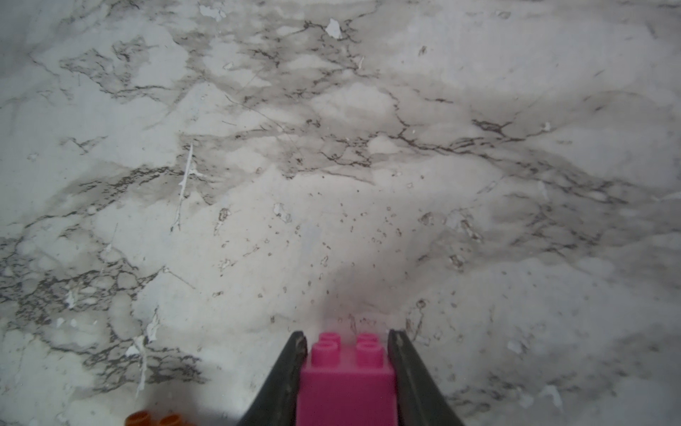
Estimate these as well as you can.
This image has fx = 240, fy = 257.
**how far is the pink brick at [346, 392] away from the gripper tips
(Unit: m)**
About 0.017 metres.

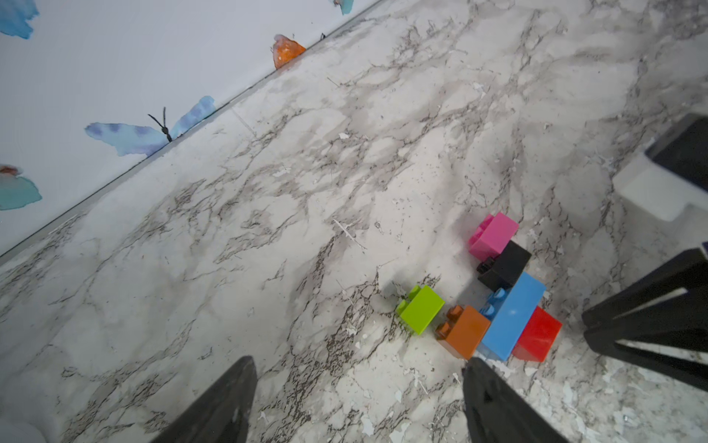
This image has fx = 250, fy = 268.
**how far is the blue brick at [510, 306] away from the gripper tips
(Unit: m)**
About 0.148 metres.

